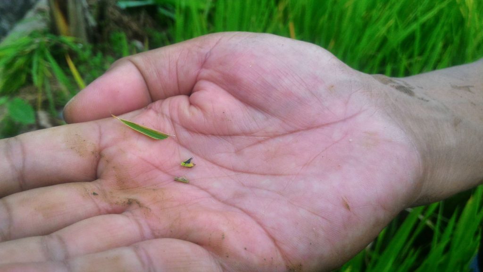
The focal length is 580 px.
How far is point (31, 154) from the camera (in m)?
0.191
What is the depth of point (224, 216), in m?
0.180
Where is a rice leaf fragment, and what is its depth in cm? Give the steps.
Pixel: (144, 130)
Opposite edges: (111, 114), (174, 135)
Apparent size = sqrt((174 - 111)^2 + (135 - 114)^2) = 66 px
True size ≈ 2.3 cm
Depth = focal length * true size / apparent size = 580 * 2.3 / 66 = 20.2 cm
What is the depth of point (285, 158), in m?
0.195
